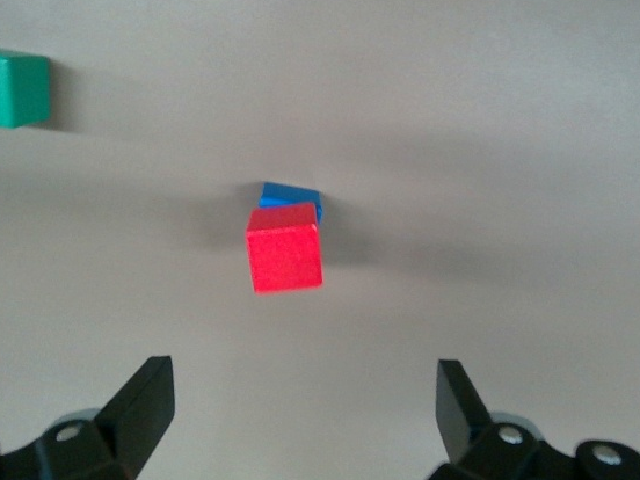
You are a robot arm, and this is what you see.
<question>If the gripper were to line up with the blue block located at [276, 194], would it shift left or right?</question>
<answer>left</answer>
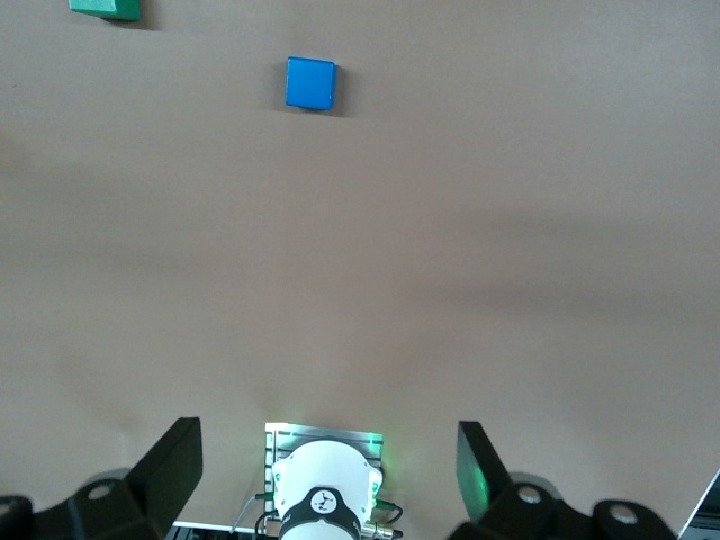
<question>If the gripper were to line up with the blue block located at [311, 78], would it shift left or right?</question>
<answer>left</answer>
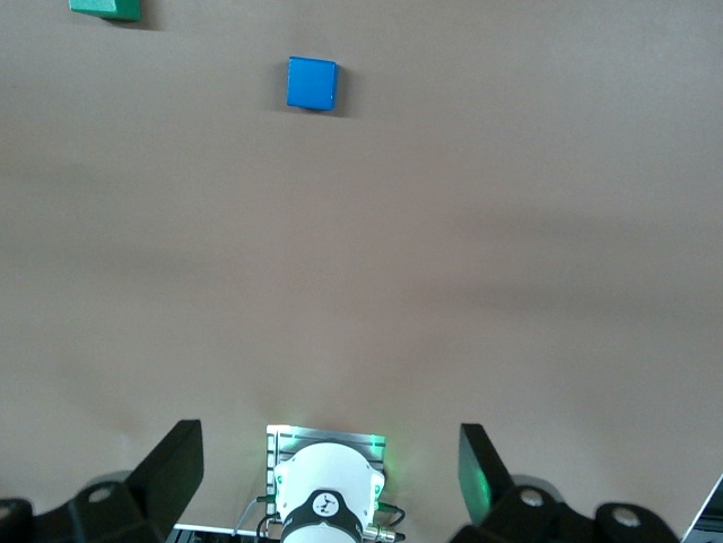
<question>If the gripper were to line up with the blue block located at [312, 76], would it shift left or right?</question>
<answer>left</answer>
